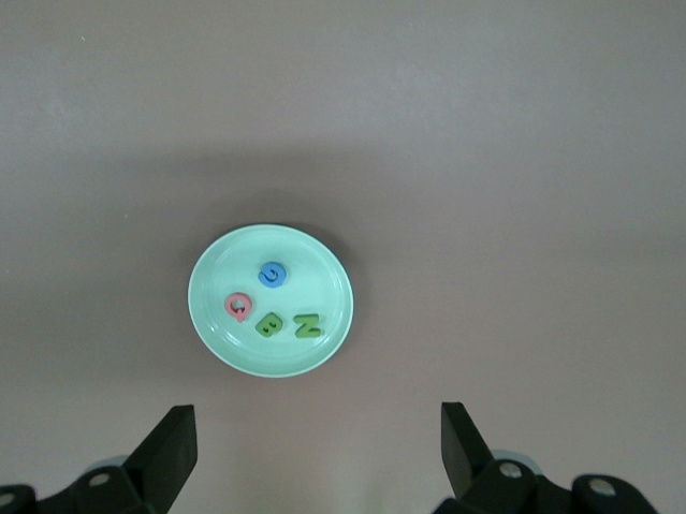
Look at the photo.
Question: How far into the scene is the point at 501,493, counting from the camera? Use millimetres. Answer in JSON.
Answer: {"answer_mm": 95}

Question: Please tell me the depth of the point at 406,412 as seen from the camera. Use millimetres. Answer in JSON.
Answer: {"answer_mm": 569}

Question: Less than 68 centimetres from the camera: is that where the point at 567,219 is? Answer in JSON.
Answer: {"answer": true}

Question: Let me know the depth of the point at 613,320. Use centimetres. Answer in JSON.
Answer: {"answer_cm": 52.5}

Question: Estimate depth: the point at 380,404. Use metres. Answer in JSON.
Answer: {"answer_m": 0.565}

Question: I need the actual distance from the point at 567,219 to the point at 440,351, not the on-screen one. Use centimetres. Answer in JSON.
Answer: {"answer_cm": 22.4}

